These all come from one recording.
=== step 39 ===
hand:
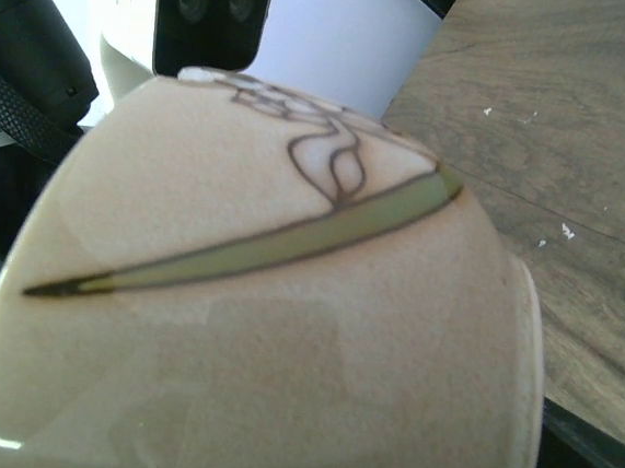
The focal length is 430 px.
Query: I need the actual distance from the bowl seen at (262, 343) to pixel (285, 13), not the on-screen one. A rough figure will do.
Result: approx 66 cm
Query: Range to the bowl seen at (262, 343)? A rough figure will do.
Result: About 5 cm from the camera.
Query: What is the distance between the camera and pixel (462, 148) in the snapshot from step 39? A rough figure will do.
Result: I'd estimate 47 cm.
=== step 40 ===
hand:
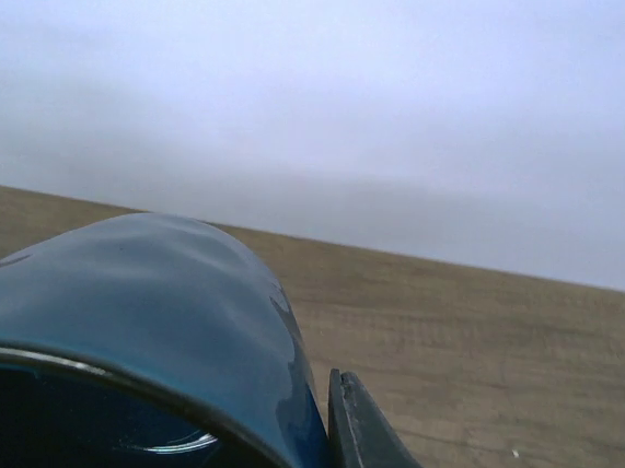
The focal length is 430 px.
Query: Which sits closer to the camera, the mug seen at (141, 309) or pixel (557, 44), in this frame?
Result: That would be the mug seen at (141, 309).
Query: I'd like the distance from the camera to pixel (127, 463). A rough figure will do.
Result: About 12 cm.
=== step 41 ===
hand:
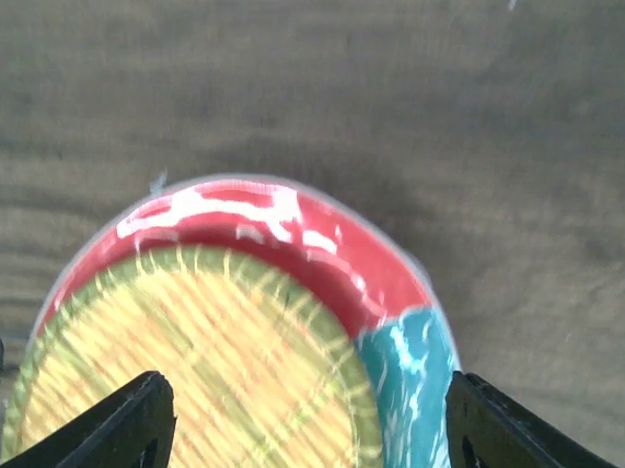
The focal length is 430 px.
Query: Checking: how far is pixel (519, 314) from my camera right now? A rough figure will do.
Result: 22 cm from the camera.
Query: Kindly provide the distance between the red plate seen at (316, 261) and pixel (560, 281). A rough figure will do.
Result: That's roughly 12 cm.
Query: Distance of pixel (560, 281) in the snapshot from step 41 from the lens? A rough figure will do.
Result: It's roughly 22 cm from the lens.
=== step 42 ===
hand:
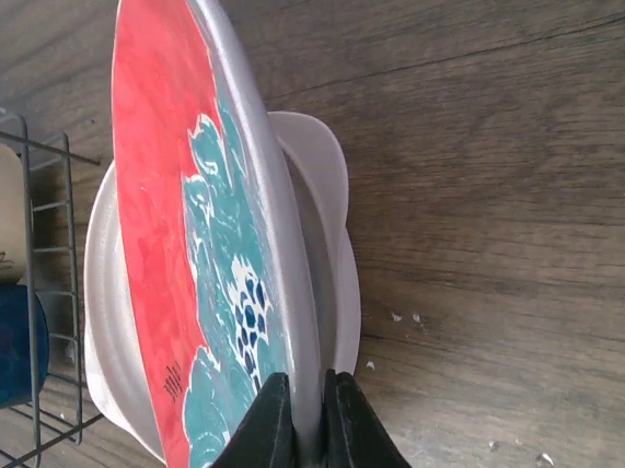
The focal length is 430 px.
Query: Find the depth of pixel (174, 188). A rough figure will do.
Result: 17 cm or so.
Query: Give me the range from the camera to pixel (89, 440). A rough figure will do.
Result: Roughly 31 cm from the viewpoint.
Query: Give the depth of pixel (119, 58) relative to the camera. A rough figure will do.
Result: Looks like 16 cm.
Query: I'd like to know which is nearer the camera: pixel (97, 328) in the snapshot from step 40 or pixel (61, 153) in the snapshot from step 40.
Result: Closer: pixel (97, 328) in the snapshot from step 40
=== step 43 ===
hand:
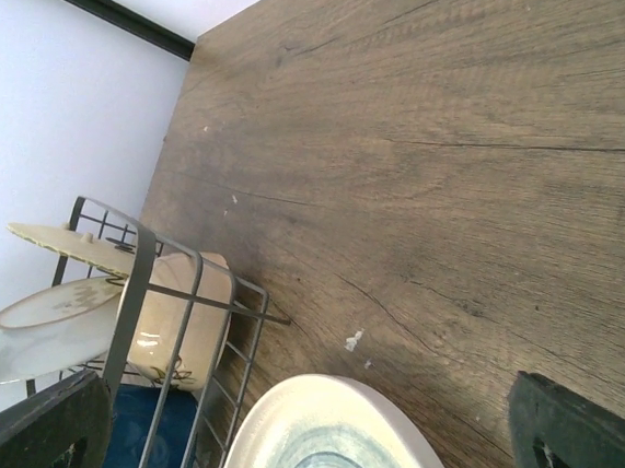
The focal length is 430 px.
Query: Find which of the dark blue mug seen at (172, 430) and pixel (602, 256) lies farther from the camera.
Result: The dark blue mug seen at (172, 430) lies farther out.
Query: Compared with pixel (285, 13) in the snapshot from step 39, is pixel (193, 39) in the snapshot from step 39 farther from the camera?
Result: nope
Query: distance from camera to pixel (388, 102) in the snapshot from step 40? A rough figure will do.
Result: Close to 31 cm.
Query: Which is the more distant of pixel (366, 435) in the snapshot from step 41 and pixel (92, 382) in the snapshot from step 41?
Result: That would be pixel (92, 382) in the snapshot from step 41.
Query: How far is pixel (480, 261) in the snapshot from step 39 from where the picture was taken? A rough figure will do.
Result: Its depth is about 6 cm.
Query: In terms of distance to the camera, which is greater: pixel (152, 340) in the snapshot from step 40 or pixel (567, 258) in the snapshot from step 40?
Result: Pixel (567, 258) in the snapshot from step 40.
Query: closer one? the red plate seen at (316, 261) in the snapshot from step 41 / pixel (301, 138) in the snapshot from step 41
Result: The red plate seen at (316, 261) in the snapshot from step 41 is nearer.
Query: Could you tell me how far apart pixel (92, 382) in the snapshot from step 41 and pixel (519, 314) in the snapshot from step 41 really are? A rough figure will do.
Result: Roughly 22 cm.
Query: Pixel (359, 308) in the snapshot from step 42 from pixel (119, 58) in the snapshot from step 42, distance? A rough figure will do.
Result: The distance is about 14 cm.
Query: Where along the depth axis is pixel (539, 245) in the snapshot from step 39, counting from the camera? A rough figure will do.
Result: I'd say 34 cm.
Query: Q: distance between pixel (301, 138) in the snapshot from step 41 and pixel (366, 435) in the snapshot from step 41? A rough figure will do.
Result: roughly 16 cm
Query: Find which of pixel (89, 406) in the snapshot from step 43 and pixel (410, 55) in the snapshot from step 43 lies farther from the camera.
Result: Pixel (410, 55) in the snapshot from step 43 sits farther back.
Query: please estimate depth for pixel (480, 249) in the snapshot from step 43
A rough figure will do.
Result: It's roughly 19 cm from the lens.
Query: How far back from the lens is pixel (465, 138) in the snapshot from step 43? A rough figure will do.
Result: I'd say 21 cm.
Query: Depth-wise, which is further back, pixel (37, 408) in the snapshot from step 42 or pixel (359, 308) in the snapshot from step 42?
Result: That's pixel (37, 408) in the snapshot from step 42.
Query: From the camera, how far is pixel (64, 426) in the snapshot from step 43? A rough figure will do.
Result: That's 8 cm.
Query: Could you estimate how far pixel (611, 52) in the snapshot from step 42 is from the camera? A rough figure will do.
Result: 13 cm.
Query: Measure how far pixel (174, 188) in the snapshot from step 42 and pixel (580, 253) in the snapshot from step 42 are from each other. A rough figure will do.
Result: Somewhere around 15 cm.
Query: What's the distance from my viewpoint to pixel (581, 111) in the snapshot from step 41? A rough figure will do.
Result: Approximately 22 cm.
